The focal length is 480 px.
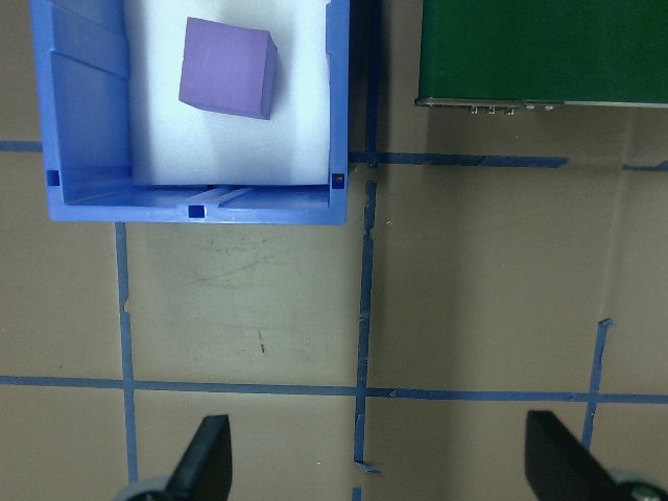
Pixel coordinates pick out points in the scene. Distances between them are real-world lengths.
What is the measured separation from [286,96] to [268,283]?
17.9 centimetres

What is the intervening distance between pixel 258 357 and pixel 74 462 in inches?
9.52

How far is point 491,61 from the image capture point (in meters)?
0.369

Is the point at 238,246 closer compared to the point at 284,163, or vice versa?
the point at 284,163

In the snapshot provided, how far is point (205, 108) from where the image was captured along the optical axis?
37.6 centimetres

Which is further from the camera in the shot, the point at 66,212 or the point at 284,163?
the point at 284,163

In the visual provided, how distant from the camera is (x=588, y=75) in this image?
374 millimetres

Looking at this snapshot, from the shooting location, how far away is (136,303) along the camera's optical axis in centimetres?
48.7

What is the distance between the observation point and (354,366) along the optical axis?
49.7 centimetres

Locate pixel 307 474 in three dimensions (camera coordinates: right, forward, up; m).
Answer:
(-0.033, 0.524, -0.243)

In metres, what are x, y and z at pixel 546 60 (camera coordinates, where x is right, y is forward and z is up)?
(0.160, 0.370, 0.147)

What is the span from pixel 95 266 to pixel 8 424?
8.27 inches

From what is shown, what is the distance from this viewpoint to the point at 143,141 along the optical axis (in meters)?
0.421

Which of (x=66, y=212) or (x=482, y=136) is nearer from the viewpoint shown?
(x=66, y=212)

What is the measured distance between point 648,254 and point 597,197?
0.256 ft

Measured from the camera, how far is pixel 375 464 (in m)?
0.520

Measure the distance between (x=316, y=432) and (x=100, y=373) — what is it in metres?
0.235

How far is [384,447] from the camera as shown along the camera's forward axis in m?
0.516

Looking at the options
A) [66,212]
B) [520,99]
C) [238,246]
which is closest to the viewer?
[66,212]

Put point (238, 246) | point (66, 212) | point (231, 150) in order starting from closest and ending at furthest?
point (66, 212) → point (231, 150) → point (238, 246)

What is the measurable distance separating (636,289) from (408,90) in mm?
297

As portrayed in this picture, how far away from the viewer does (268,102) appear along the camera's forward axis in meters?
0.396

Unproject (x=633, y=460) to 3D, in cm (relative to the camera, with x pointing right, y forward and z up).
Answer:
(31.5, 51.4, -22.4)
